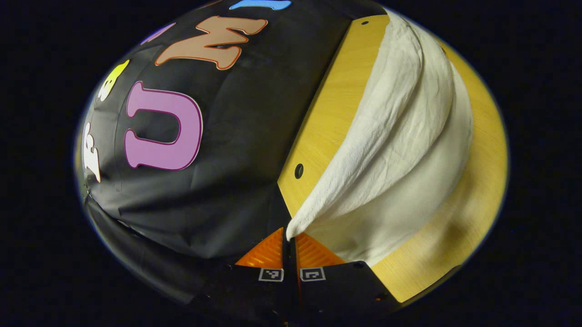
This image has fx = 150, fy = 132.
Q1. Relative to the camera, is pixel (307, 240) nearer than the wooden table @ (332, 113)?
A1. yes

Q2. Give me the depth of pixel (283, 161).
A2. about 616 mm

Q3. I want the one farther from the camera, pixel (307, 107) or pixel (262, 204).
A3. pixel (262, 204)

